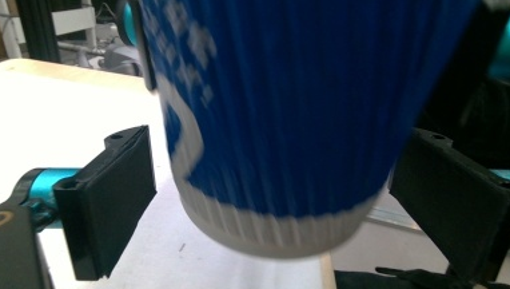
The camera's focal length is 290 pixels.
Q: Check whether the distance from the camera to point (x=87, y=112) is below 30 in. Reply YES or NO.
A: YES
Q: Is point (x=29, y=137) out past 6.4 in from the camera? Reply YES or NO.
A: YES
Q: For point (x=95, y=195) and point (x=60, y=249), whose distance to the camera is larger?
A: point (x=60, y=249)
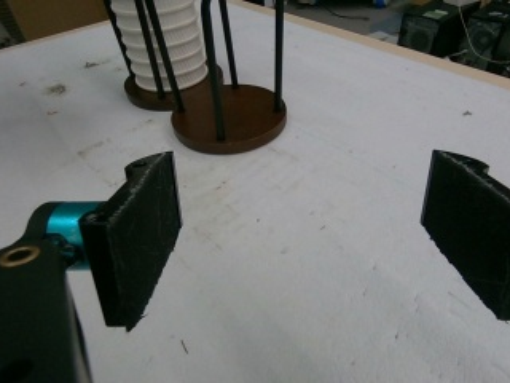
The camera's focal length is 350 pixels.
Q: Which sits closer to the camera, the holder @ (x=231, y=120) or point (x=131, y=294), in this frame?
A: point (x=131, y=294)
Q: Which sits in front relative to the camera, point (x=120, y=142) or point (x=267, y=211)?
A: point (x=267, y=211)
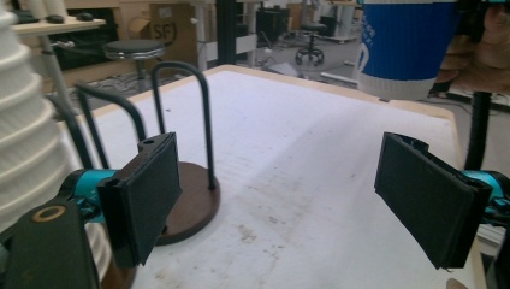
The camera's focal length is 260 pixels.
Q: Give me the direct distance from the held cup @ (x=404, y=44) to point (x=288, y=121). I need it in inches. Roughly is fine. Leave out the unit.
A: 10
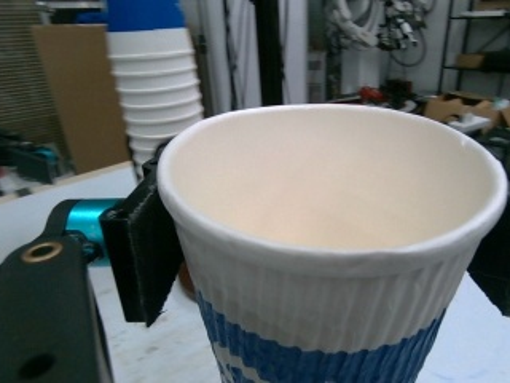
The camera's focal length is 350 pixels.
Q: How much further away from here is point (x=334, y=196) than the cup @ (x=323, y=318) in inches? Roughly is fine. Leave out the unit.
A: 2
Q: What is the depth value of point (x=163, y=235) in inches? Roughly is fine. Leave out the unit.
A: 3
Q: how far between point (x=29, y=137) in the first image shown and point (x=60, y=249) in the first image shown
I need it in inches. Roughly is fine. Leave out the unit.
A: 7
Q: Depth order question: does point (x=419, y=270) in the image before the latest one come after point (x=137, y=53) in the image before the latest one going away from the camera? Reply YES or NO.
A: NO
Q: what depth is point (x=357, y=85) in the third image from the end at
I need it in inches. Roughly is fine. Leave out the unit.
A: 15
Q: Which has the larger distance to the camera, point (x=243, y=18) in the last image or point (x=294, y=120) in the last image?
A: point (x=243, y=18) in the last image
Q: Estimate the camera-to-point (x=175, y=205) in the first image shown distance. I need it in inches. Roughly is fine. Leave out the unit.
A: 11
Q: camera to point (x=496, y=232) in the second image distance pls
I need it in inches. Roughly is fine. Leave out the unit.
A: 3
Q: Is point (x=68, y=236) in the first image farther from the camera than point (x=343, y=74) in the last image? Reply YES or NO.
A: NO
